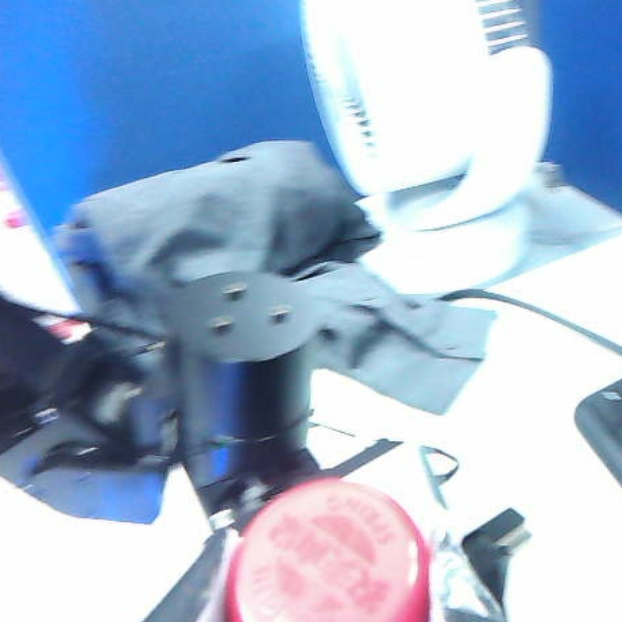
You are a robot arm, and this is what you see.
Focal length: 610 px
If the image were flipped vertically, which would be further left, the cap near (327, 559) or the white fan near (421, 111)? the cap
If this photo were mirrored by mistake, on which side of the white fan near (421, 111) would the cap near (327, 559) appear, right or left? right
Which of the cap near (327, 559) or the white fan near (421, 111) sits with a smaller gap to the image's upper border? the white fan
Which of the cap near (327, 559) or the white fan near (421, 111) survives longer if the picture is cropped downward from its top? the cap
